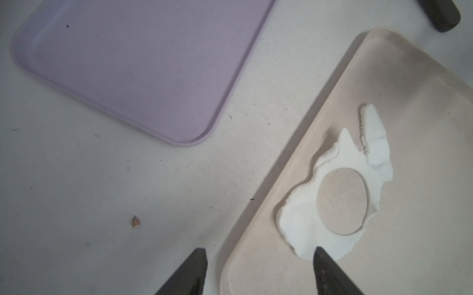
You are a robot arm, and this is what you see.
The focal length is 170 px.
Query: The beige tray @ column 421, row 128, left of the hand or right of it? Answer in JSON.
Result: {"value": "right"}
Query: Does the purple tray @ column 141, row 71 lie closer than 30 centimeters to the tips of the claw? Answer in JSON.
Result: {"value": true}
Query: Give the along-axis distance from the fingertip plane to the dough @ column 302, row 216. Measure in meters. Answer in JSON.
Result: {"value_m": 0.069}
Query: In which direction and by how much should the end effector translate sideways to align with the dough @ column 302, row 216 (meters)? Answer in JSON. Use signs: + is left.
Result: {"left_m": -0.066}
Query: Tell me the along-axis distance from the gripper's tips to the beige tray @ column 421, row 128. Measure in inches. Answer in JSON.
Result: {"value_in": 5.8}
